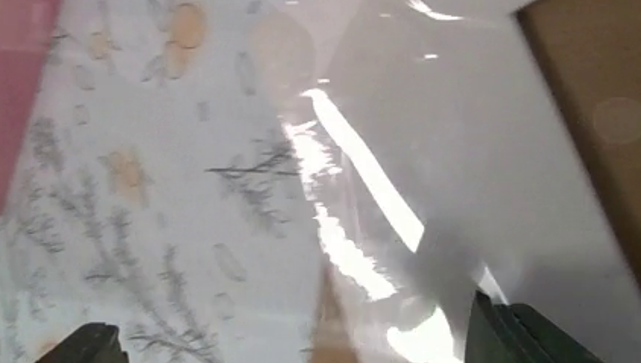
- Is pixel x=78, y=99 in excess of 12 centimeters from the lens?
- yes
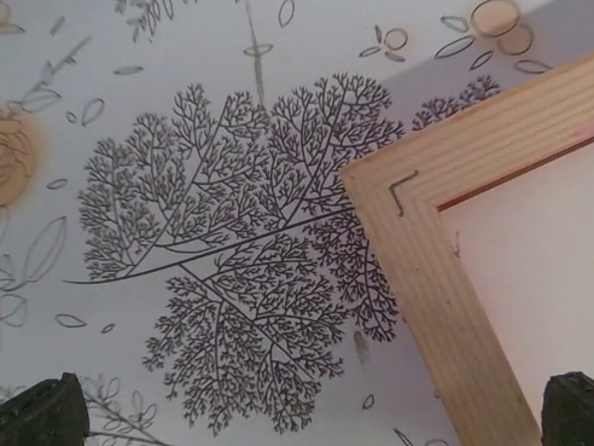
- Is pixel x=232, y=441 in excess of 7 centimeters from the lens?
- yes
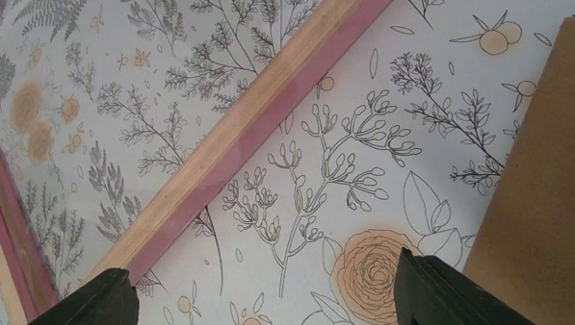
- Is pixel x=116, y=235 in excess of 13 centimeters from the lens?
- yes
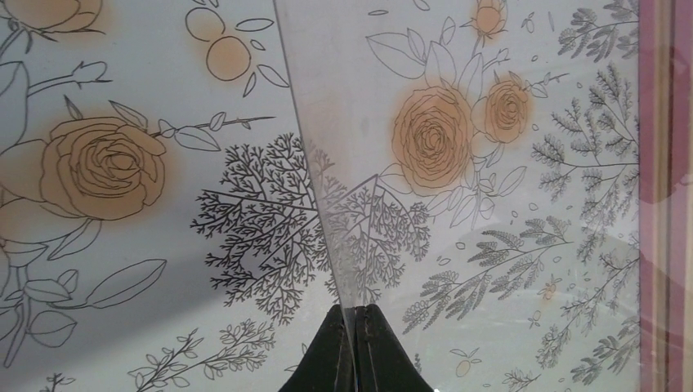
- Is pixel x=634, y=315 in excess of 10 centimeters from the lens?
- yes
